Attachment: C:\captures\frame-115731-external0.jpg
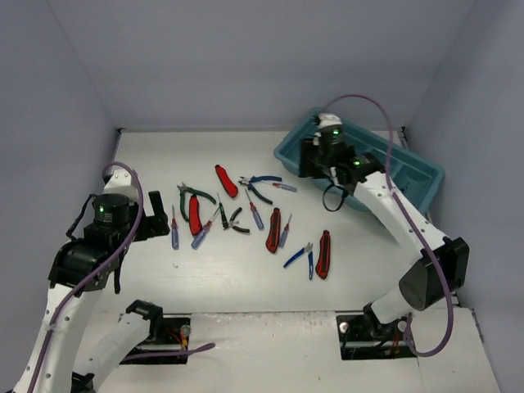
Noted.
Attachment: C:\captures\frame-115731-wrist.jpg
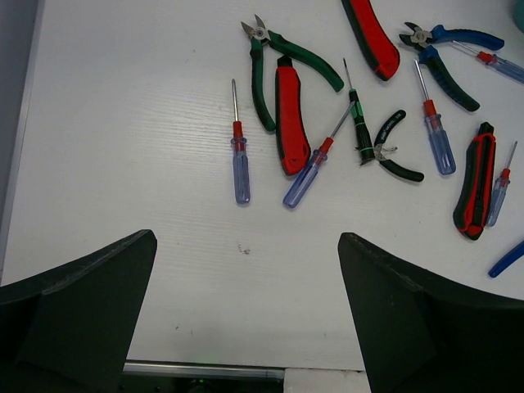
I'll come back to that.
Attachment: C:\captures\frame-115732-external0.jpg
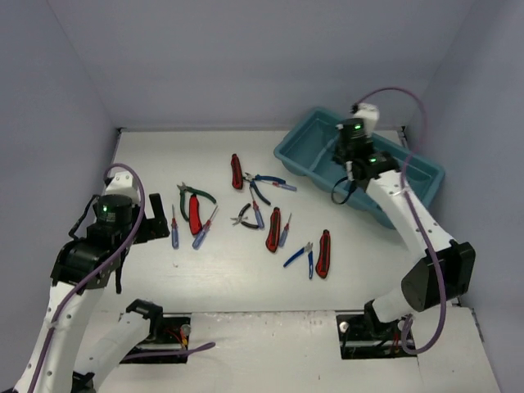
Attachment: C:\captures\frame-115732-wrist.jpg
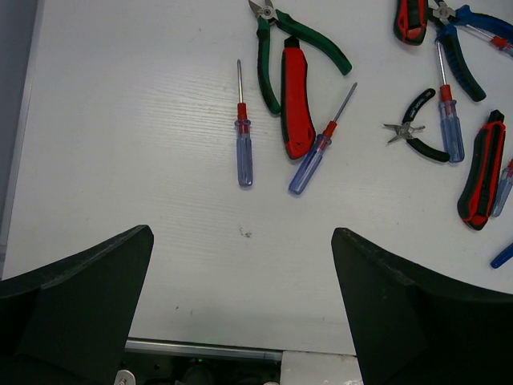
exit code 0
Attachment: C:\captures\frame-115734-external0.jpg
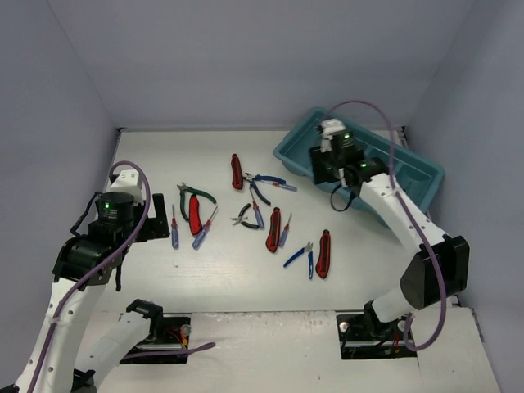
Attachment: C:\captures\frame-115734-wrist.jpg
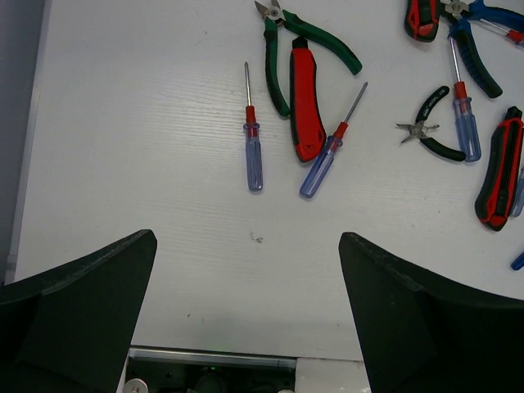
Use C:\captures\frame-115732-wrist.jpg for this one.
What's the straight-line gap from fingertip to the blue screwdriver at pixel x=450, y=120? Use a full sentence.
From the end effector fingertips to the blue screwdriver at pixel x=450, y=120 it is 0.383 metres.
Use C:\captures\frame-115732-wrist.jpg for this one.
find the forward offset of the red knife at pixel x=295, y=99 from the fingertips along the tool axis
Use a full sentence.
The red knife at pixel x=295, y=99 lies ahead of the gripper tips, along the gripper axis, by 0.251 metres.
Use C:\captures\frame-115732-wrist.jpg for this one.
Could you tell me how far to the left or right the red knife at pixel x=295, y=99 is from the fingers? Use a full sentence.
The left/right gap between the gripper fingers and the red knife at pixel x=295, y=99 measures 0.056 metres to the right.
